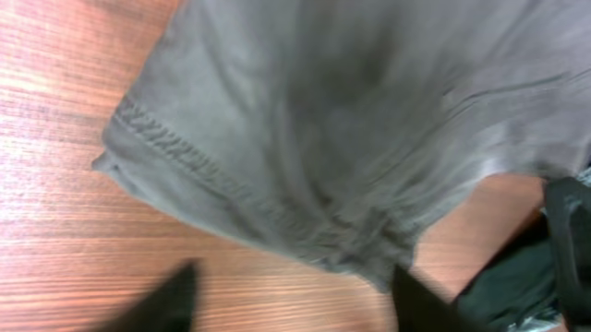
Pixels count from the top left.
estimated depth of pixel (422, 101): 22.0 centimeters
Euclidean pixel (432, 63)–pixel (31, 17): 21.8 centimeters
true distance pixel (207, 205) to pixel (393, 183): 15.6 centimeters
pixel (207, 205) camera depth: 20.2 centimeters
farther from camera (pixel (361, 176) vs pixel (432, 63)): Pixel (361, 176)
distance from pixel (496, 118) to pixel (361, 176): 13.6 centimeters
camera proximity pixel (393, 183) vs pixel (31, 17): Pixel (31, 17)
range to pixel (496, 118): 26.2 centimeters
